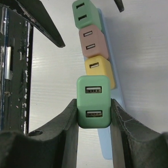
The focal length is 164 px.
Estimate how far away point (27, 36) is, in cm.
33.4
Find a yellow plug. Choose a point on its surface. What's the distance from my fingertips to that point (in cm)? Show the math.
Where the fingertips would meet: at (94, 101), depth ~ 15.0 cm
Yellow plug: at (99, 67), depth ~ 19.9 cm
Forward = object depth - fingertip depth = 19.9 - 15.0 = 4.9 cm
Right of the fingertips ~ 0.6 cm
Down from the fingertips ~ -3.6 cm
Total distance = sqrt(forward**2 + right**2 + down**2) = sqrt(4.9**2 + 0.6**2 + (-3.6)**2) = 6.1 cm
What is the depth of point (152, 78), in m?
0.248
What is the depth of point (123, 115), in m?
0.100
